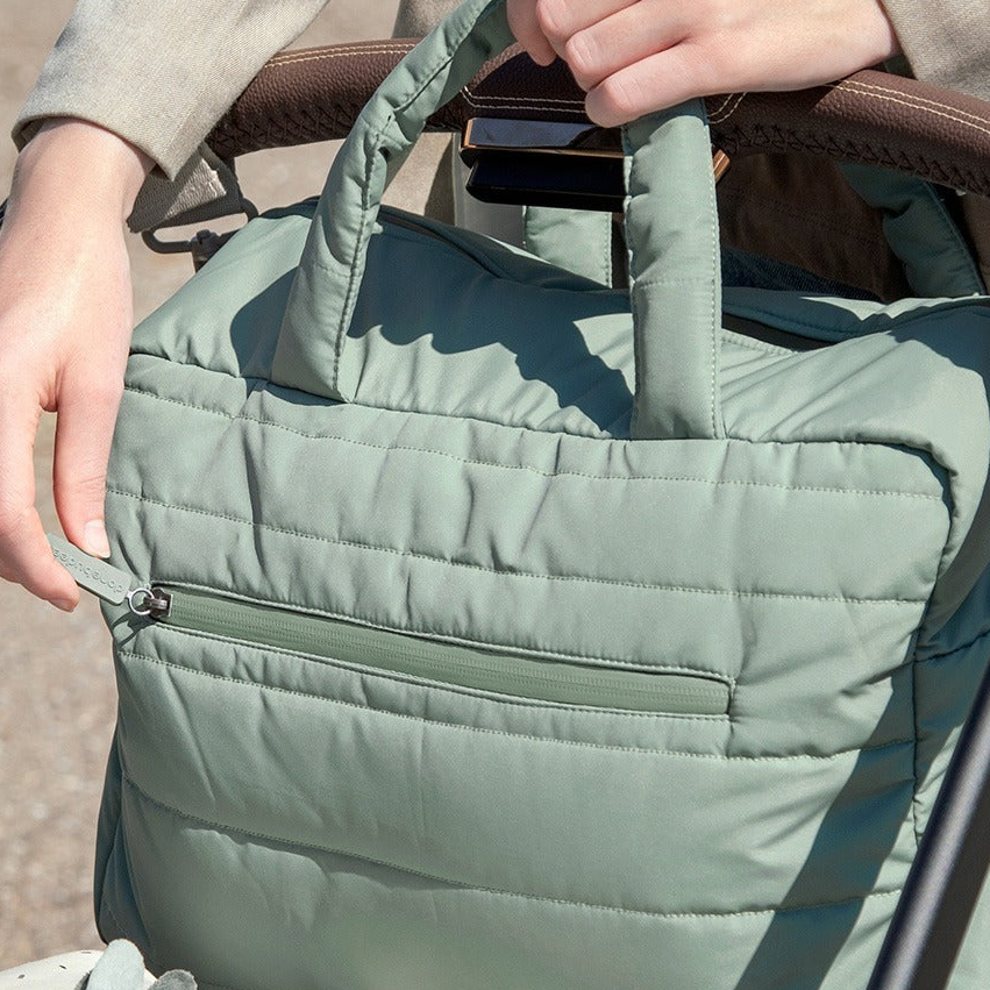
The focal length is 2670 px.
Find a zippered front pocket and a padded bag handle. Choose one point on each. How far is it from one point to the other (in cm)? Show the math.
Zippered front pocket: at (399, 647), depth ≈ 110.2 cm
Padded bag handle: at (649, 233), depth ≈ 107.1 cm
Gap in the image plane ≈ 19.6 cm
Depth gap = 110.2 - 107.1 = 3.1 cm
Total distance = √(gap in the image plane² + depth gap²) = √(19.6² + 3.1²) = 19.8 cm
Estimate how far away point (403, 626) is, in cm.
110.3
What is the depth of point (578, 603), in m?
1.067
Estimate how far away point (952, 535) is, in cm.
102.7
